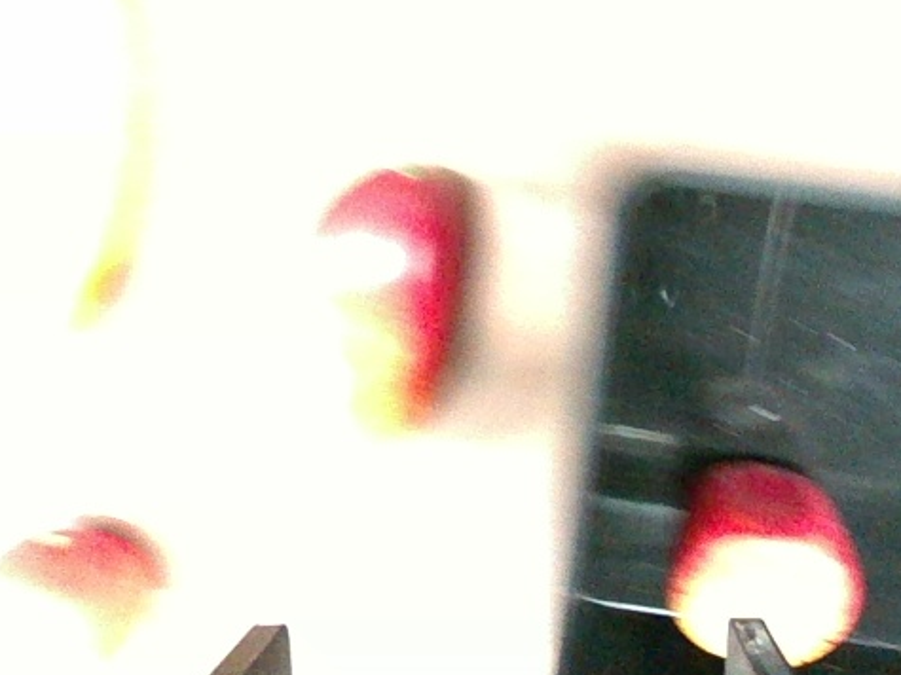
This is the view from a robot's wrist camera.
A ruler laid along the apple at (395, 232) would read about 94mm.
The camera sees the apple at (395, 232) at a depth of 239mm.
